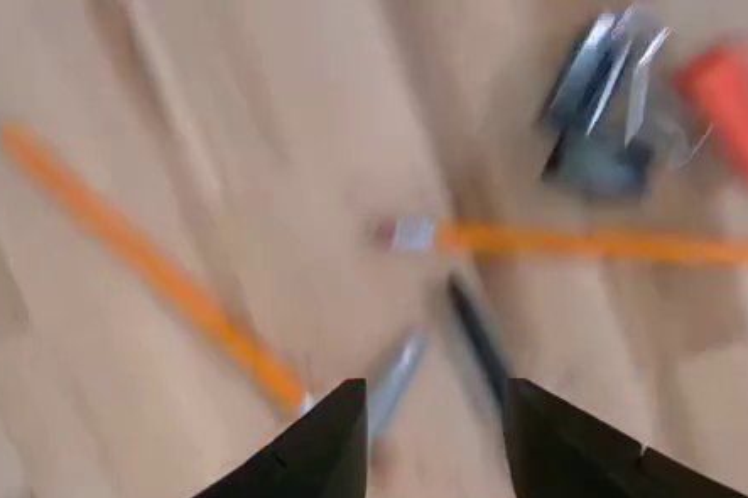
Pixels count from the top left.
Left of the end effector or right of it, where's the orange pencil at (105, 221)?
Left.
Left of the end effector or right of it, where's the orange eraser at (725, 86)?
Right.
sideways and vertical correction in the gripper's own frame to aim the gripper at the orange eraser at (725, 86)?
Right: 0.096 m and up: 0.060 m.
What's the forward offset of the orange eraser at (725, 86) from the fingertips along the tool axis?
Approx. 0.094 m.
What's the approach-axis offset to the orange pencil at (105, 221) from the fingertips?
Approx. 0.122 m.
